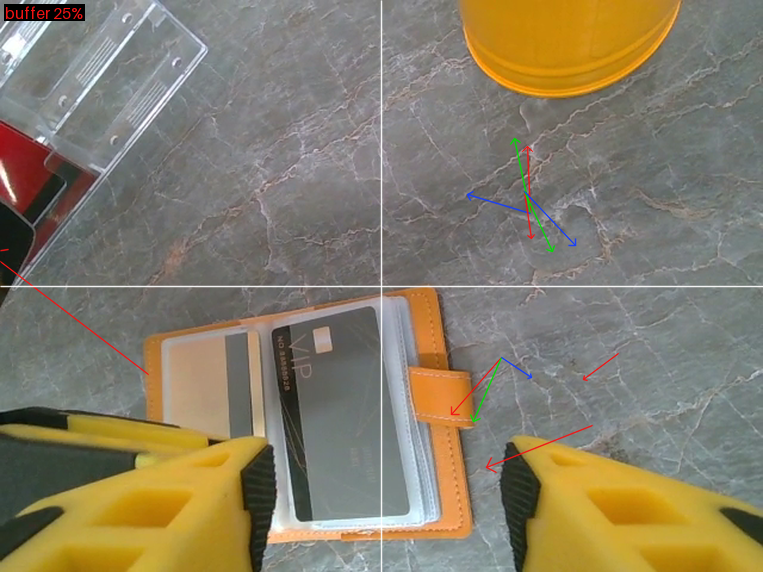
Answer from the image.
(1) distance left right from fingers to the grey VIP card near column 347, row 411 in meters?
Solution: Estimate: 0.017 m to the left.
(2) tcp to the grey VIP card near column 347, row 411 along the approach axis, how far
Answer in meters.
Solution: Roughly 0.087 m.
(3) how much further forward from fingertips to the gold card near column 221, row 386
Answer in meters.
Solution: Something like 0.112 m.
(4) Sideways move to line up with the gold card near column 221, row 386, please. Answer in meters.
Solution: I'd say 0.081 m to the left.
